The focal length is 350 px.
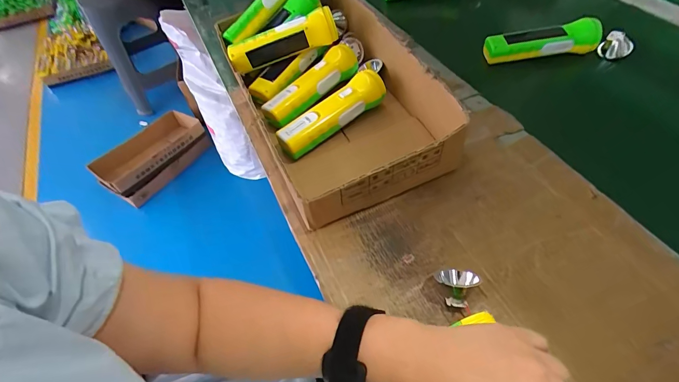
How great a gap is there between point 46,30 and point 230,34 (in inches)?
85.04

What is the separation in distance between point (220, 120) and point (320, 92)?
829 millimetres

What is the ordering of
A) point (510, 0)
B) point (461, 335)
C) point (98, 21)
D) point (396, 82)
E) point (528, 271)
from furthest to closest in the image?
point (98, 21)
point (510, 0)
point (396, 82)
point (528, 271)
point (461, 335)

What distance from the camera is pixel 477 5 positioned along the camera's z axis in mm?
757

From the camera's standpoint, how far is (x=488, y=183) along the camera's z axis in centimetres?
43.3

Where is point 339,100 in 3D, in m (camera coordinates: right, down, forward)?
(0.000, -0.122, 0.476)

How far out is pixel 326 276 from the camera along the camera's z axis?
37.8 cm

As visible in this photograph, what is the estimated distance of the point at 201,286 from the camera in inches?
12.75

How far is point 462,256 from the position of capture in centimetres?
37.6

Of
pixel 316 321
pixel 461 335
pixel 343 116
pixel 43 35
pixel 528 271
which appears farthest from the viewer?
pixel 43 35

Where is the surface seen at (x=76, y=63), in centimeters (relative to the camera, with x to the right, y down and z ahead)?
(-130.3, -63.3, 173.1)

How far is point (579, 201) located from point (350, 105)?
0.299 m

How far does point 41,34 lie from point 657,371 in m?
2.768

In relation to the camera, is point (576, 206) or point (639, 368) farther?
point (576, 206)

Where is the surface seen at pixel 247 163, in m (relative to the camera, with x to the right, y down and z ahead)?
(-0.337, -0.100, 1.286)

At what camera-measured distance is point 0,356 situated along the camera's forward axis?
0.482 ft

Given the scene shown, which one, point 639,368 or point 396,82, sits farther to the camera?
point 396,82

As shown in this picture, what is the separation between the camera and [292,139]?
17.58 inches

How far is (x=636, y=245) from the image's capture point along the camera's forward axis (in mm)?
361

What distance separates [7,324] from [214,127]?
1.183 meters

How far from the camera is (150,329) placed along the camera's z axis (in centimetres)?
28.2

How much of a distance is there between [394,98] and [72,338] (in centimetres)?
47.9

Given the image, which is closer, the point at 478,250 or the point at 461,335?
the point at 461,335
